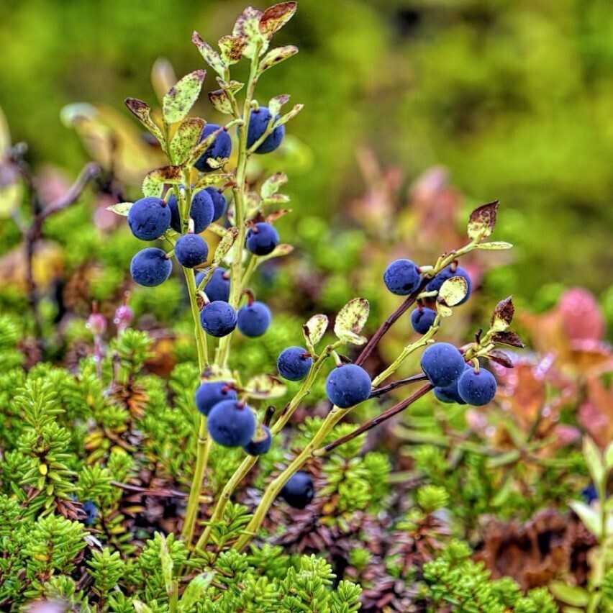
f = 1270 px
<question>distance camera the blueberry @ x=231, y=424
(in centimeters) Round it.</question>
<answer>about 22 centimeters</answer>
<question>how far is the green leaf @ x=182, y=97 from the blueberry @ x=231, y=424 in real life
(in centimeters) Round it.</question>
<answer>about 6 centimeters</answer>
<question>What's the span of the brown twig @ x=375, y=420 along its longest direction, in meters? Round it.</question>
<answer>about 0.03 meters</answer>
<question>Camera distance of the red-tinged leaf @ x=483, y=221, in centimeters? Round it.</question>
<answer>about 24 centimeters</answer>
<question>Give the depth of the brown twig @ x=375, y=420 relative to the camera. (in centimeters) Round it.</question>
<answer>about 25 centimeters</answer>
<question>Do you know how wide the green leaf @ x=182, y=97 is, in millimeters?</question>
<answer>about 5 millimeters</answer>
